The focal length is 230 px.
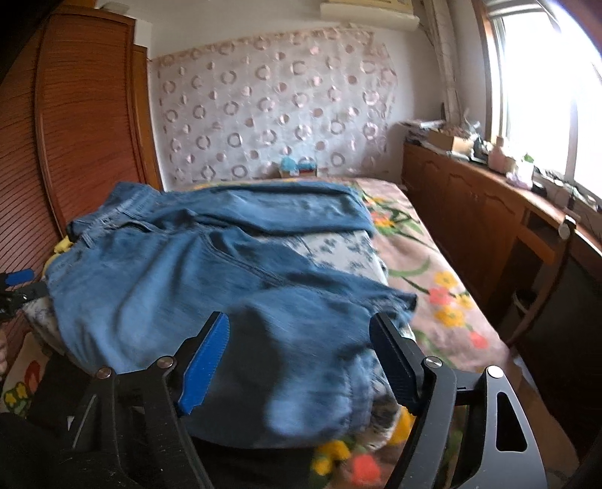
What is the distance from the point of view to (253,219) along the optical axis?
11.37 inches

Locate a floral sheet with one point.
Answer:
(424, 263)

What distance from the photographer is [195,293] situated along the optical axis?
0.18m

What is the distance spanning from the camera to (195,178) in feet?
6.87

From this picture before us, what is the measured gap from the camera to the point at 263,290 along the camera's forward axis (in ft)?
0.60

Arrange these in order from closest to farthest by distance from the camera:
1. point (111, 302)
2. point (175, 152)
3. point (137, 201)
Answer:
1. point (111, 302)
2. point (137, 201)
3. point (175, 152)

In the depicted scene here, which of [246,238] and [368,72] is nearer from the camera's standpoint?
[246,238]

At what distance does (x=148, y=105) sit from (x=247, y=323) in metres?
2.62

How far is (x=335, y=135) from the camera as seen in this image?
1.87 metres

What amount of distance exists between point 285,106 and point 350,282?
6.877ft

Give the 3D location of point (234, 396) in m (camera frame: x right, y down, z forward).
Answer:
(-0.030, 0.067, 0.106)

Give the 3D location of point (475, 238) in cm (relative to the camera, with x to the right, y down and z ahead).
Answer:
(108.4, -15.7, 112.6)

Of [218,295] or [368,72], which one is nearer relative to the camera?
[218,295]

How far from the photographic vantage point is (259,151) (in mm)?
1974

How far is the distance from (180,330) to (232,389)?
0.07 meters

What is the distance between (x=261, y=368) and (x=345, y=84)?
2.24 metres

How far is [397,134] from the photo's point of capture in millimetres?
1791

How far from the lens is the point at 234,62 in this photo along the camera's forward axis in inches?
59.88
